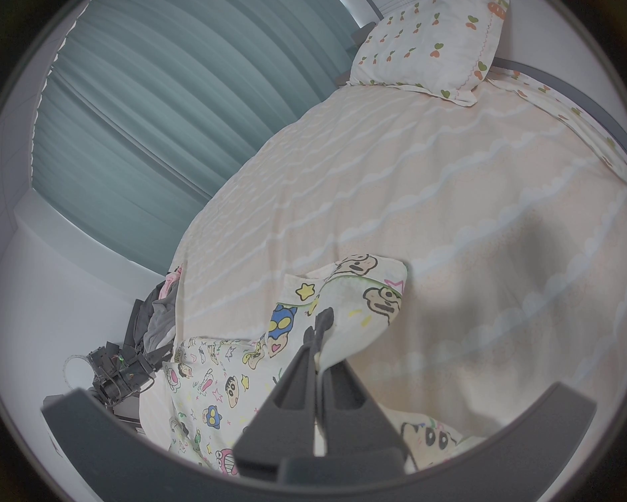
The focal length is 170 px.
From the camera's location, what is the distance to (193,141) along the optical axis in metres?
0.984

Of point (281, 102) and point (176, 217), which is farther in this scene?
point (176, 217)

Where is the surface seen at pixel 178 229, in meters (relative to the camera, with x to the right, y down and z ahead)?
(-1.429, -0.227, 1.533)

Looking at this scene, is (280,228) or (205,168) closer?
(280,228)

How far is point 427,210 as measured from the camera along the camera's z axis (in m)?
0.158

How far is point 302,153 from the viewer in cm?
44.4

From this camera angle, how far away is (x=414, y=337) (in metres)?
0.118

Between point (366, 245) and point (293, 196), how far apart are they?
0.215 meters

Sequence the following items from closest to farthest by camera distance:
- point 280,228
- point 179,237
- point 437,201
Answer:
1. point 437,201
2. point 280,228
3. point 179,237

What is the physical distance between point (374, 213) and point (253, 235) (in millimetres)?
269

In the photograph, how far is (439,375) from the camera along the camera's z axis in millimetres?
92

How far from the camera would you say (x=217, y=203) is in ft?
2.847

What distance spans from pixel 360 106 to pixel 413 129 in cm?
27.2

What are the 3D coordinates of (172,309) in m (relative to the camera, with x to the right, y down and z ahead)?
(-0.487, 0.199, 0.474)

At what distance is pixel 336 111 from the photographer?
489 millimetres

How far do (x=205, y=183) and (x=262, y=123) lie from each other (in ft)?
2.257

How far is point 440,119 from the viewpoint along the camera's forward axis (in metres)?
0.204

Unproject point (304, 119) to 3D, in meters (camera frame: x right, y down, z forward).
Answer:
(-0.041, -0.603, 0.680)

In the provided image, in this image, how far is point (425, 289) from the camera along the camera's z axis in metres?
0.130

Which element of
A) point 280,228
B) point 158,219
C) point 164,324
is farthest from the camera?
point 158,219

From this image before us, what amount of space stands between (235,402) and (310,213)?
1.001ft

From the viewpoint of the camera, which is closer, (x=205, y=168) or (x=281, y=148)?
(x=281, y=148)

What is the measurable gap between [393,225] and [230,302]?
0.991 feet
